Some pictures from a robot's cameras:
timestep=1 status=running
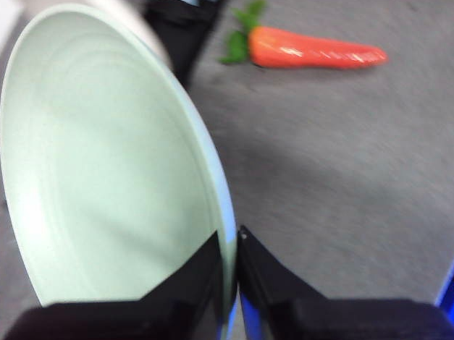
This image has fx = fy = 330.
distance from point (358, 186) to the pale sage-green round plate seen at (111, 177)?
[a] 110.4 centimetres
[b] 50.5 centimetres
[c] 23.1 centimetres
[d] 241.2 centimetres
c
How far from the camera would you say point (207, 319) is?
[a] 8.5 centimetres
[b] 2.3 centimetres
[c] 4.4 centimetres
a
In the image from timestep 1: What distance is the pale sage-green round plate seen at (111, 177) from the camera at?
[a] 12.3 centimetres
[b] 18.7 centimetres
b
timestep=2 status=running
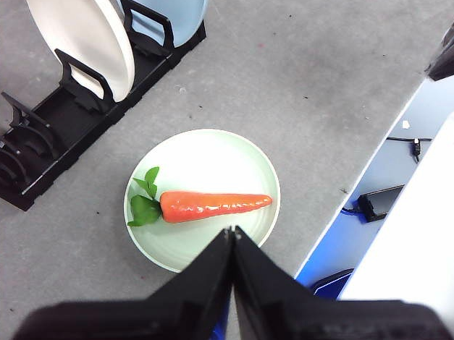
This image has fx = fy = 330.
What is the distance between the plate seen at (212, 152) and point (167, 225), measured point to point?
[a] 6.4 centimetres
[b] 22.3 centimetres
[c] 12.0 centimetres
c
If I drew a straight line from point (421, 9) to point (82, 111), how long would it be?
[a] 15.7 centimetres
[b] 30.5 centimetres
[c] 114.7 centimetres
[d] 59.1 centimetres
d
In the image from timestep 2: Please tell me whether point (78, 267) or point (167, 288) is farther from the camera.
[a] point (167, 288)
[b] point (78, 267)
b
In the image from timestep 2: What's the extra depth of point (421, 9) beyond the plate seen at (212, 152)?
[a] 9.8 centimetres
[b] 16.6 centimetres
a
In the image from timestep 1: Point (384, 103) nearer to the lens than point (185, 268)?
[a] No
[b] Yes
a
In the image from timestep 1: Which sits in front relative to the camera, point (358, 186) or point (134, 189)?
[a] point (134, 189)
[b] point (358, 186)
a
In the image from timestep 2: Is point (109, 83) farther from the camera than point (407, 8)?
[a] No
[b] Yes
a
